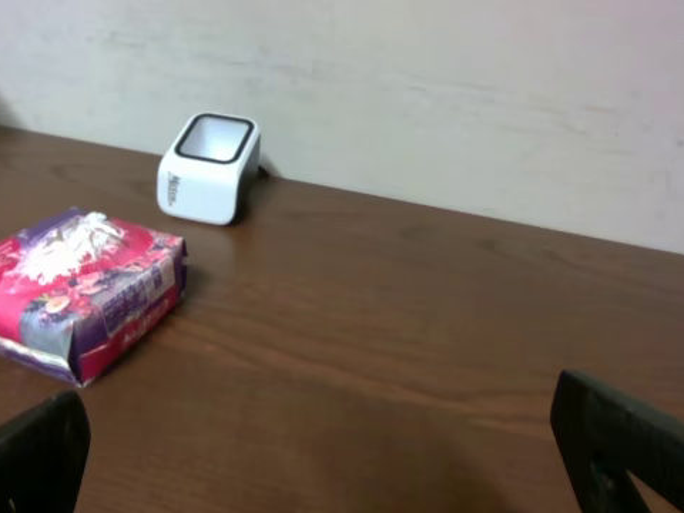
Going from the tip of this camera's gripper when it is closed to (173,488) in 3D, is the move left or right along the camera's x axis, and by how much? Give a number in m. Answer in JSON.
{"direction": "left", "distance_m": 0.084}

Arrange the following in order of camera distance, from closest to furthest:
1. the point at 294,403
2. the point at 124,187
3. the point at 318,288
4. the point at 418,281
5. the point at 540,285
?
1. the point at 294,403
2. the point at 318,288
3. the point at 418,281
4. the point at 540,285
5. the point at 124,187

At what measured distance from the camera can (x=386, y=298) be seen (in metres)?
0.422

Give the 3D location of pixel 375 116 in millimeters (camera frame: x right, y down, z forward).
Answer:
(39, -169, 560)

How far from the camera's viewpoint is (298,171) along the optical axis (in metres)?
0.611

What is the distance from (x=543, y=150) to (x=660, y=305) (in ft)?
0.667

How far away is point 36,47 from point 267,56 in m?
0.320

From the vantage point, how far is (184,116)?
1.951 ft

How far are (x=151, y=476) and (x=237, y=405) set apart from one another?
6.6 centimetres

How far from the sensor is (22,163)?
54.7cm

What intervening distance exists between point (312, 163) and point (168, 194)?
0.659ft

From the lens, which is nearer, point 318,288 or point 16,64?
point 318,288

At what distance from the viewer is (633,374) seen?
1.264ft

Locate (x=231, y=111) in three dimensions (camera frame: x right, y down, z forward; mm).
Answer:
(-142, -186, 583)

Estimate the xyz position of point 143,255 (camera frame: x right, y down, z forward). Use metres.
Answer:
(-0.143, -0.001, 0.322)

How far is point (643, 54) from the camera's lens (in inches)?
19.35

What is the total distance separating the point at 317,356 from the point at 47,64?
558mm

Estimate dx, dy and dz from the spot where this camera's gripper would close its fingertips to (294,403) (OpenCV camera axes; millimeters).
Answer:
(-25, 63, 209)

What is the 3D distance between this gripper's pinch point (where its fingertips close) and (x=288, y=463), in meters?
0.194

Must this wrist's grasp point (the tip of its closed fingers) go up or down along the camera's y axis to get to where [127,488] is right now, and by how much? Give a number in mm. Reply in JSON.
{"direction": "down", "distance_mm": 89}

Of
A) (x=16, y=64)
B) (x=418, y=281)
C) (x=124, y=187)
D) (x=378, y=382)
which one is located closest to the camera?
(x=378, y=382)

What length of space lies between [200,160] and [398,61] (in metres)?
0.249

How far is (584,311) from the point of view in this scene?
45.2 centimetres

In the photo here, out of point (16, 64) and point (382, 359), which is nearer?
point (382, 359)

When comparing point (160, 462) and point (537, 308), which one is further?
point (537, 308)

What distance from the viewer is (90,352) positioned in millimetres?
275

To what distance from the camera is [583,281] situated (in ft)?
1.641
